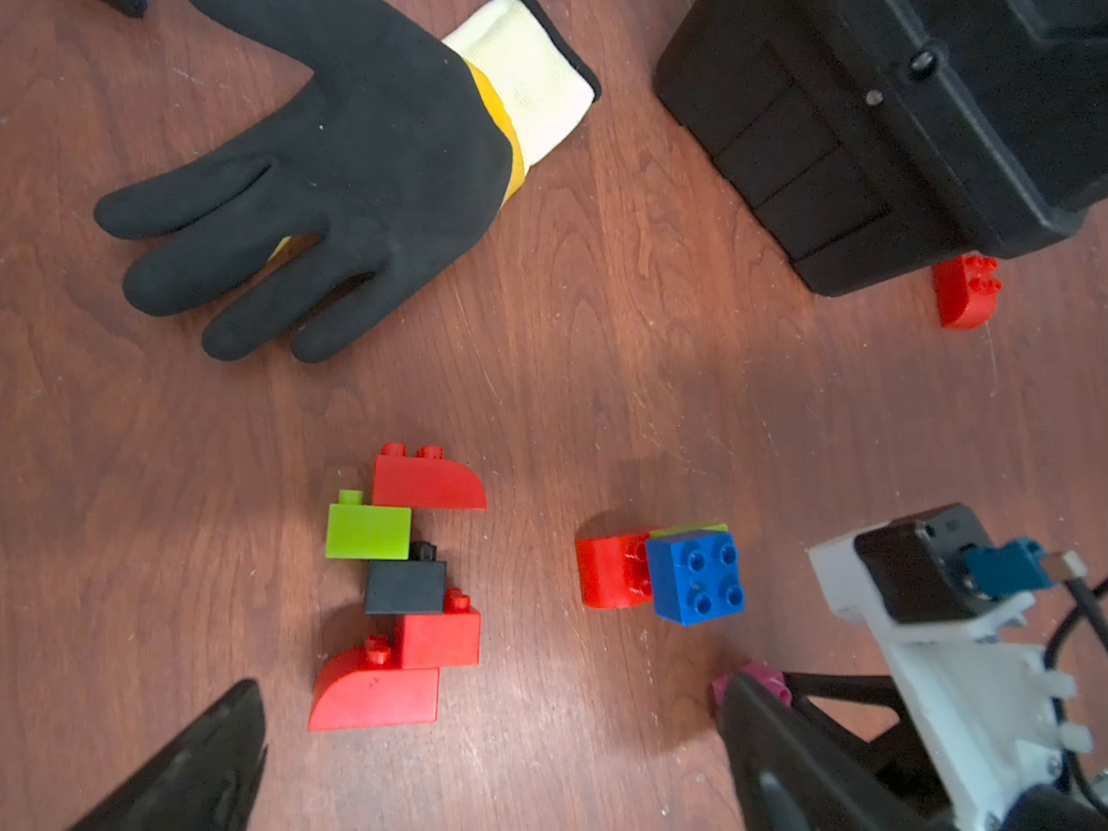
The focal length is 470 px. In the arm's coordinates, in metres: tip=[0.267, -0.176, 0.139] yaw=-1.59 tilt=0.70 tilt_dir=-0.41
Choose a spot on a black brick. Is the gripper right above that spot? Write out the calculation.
Black brick: pixel (404, 587)
Where the gripper would land: (425, 603)
Gap right in the image ≈ -0.008 m
Gap up in the image ≈ 0.006 m
Image right, in the arm's axes = (cos(yaw), sin(yaw)) = (cos(-1.59), sin(-1.59)) = (-0.019, -1.000)
Image up, in the arm's axes = (-sin(yaw), cos(yaw)) = (1.000, -0.019)
Move = gap right × image right + gap up × image up = -0.008 × (-0.019, -1.000) + 0.006 × (1.000, -0.019) = (0.006, 0.008) m
Target = tip + move = (0.267, -0.176) + (0.006, 0.008) = (0.273, -0.168) m
Distance to move = √(0.006² + 0.008²) = 0.010 m
Lined up (within 0.02 m)? 0.010 < 0.02, so yes
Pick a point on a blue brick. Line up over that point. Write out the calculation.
Blue brick: pixel (696, 577)
Where the gripper would land: (425, 603)
Gap right in the image ≈ 0.108 m
Gap up in the image ≈ 0.008 m
Image right, in the arm's axes = (cos(yaw), sin(yaw)) = (cos(-1.59), sin(-1.59)) = (-0.019, -1.000)
Image up, in the arm's axes = (-sin(yaw), cos(yaw)) = (1.000, -0.019)
Move = gap right × image right + gap up × image up = 0.108 × (-0.019, -1.000) + 0.008 × (1.000, -0.019) = (0.006, -0.108) m
Target = tip + move = (0.267, -0.176) + (0.006, -0.108) = (0.273, -0.284) m
Distance to move = √(0.006² + (-0.108)²) = 0.108 m
Lined up to begin with (within 0.02 m)? 0.108 ≥ 0.02, so no
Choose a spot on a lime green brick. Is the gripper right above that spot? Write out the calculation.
Lime green brick: pixel (368, 532)
Where the gripper would land: (425, 603)
Gap right in the image ≈ -0.024 m
Gap up in the image ≈ 0.027 m
Image right, in the arm's axes = (cos(yaw), sin(yaw)) = (cos(-1.59), sin(-1.59)) = (-0.019, -1.000)
Image up, in the arm's axes = (-sin(yaw), cos(yaw)) = (1.000, -0.019)
Move = gap right × image right + gap up × image up = -0.024 × (-0.019, -1.000) + 0.027 × (1.000, -0.019) = (0.027, 0.023) m
Target = tip + move = (0.267, -0.176) + (0.027, 0.023) = (0.294, -0.153) m
Distance to move = √(0.027² + 0.023²) = 0.035 m
Lined up (within 0.02 m)? 0.035 ≥ 0.02, so no
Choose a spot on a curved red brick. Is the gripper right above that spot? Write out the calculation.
Curved red brick: pixel (430, 485)
Where the gripper would land: (425, 603)
Gap right in the image ≈ 0.001 m
Gap up in the image ≈ 0.043 m
Image right, in the arm's axes = (cos(yaw), sin(yaw)) = (cos(-1.59), sin(-1.59)) = (-0.019, -1.000)
Image up, in the arm's axes = (-sin(yaw), cos(yaw)) = (1.000, -0.019)
Move = gap right × image right + gap up × image up = 0.001 × (-0.019, -1.000) + 0.043 × (1.000, -0.019) = (0.043, -0.002) m
Target = tip + move = (0.267, -0.176) + (0.043, -0.002) = (0.310, -0.178) m
Distance to move = √(0.043² + (-0.002)²) = 0.043 m
Lined up (within 0.02 m)? 0.043 ≥ 0.02, so no
